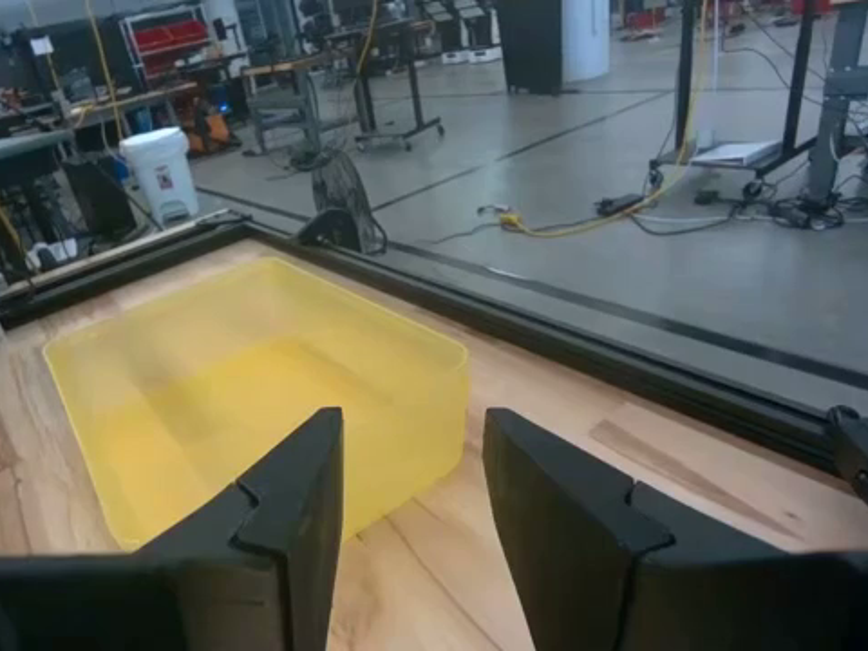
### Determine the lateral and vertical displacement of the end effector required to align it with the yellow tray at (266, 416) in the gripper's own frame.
It's 7.4 cm to the left and 14.1 cm down.

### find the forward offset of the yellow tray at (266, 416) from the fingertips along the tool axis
25.7 cm ahead.

